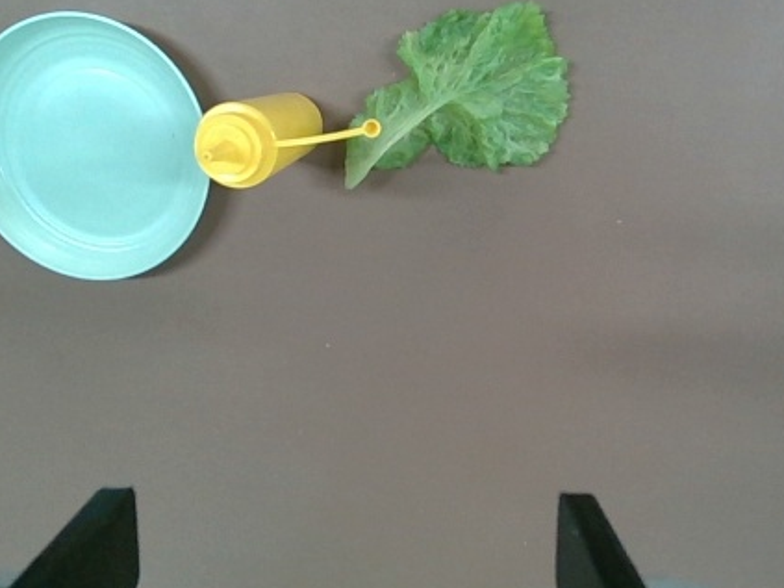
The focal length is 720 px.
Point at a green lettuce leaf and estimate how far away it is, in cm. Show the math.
Position in the image: (484, 95)
Endpoints: (366, 104), (564, 77)
Size in pixels = √((564 − 366)² + (104 − 77)²) = 200 px
Actual size ≈ 13.8 cm
Distance from the camera = focal length × actual size ÷ size in pixels = 720 × 13.8 ÷ 200 = 49.7 cm
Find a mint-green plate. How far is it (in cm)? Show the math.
Position in the image: (76, 123)
Endpoints: (66, 13), (97, 279)
Size in pixels = √((97 − 66)² + (279 − 13)²) = 268 px
Actual size ≈ 19.9 cm
Distance from the camera = focal length × actual size ÷ size in pixels = 720 × 19.9 ÷ 268 = 53.5 cm
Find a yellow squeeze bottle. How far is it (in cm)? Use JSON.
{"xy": [251, 138], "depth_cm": 38.5}
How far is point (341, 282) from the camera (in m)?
0.560
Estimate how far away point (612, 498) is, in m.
0.579
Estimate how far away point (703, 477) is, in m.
0.564
